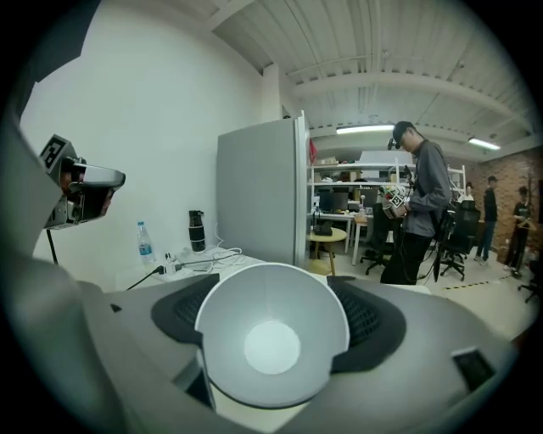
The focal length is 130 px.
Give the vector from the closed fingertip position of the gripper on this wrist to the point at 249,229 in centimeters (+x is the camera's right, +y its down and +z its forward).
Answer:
(-11.4, 3.1, 62.6)

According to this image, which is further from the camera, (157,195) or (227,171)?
(227,171)

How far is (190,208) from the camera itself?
72.7 cm

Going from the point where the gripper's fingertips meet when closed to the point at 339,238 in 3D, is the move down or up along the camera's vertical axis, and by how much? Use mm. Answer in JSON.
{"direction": "down", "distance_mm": 181}

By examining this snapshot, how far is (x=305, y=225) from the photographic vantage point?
596 millimetres

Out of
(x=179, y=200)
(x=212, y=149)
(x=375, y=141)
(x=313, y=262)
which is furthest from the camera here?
(x=375, y=141)

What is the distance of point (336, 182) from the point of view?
9.454 feet

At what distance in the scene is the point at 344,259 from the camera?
6.824 feet

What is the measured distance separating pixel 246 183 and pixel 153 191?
517 mm

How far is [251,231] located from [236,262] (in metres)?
0.195

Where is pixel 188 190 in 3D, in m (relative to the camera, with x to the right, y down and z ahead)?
(-0.509, -0.152, 0.713)

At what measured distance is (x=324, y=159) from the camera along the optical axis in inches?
112.90

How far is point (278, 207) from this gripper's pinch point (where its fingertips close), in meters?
0.554

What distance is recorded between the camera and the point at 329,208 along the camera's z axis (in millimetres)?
2828

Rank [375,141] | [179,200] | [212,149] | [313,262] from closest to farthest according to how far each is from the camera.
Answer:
[179,200]
[212,149]
[313,262]
[375,141]

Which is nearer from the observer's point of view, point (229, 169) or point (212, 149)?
point (229, 169)

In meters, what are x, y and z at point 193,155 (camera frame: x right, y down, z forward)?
(-0.497, -0.384, 0.715)

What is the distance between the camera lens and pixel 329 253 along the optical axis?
1.320m

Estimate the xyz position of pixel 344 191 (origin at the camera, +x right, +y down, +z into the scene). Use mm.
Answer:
(1964, -627, 3097)

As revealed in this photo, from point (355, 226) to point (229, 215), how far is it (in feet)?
9.057

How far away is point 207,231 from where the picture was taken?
83.8cm

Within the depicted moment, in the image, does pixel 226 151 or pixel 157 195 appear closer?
pixel 157 195

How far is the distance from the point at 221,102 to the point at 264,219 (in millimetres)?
1020

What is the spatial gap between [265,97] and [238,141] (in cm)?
111.6

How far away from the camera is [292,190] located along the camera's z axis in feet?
2.014

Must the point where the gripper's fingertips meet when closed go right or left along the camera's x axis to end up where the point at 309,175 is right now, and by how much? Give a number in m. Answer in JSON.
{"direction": "right", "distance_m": 0.214}

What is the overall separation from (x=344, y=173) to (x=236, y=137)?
3297 mm
